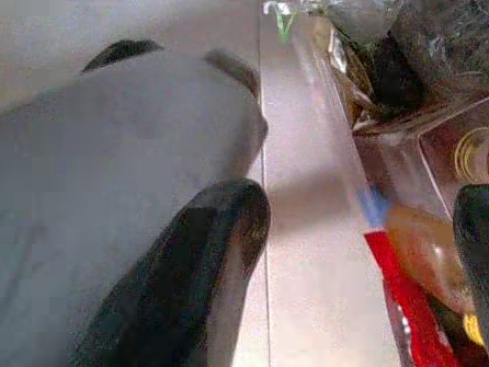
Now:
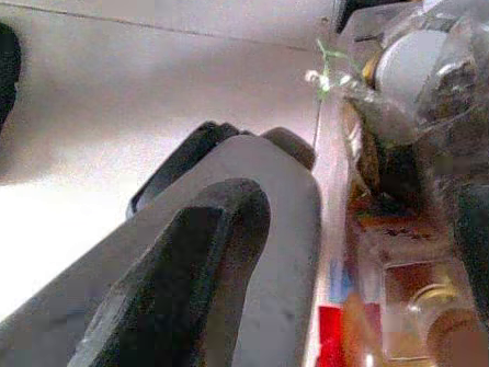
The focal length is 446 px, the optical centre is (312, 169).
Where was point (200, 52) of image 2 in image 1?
[126, 14]
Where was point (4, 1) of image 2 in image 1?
out of view
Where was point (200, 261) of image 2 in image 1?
on the gripper
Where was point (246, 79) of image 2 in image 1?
[180, 36]
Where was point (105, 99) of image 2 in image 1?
[31, 78]
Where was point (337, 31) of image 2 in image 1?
out of view
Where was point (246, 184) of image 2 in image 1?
on the gripper
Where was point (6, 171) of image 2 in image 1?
out of view
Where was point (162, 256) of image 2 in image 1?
on the gripper
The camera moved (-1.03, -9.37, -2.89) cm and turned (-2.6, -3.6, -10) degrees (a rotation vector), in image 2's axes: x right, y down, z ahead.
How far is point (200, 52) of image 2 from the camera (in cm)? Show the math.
In image 1: (126, 14)
Lens distortion: small
Corrected for the turn = (126, 14) rotated by (2.6, 3.6, 10) degrees = (186, -33)
Shift in y = -33 − 52 = -85 px
Pixels from centre = -33 − 169 = -202 px
Depth = (focal length × move down − pixels from centre × move ahead) / shift = (446 × (-9.37) − (-202) × (-2.89)) / (-85) = (-4179.02 − 583.78) / (-85) = -4762.8 / (-85) = 56.0 cm
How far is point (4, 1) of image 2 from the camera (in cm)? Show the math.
In image 1: out of view, so can't triangulate
Depth by eye ≈ 53.0 cm
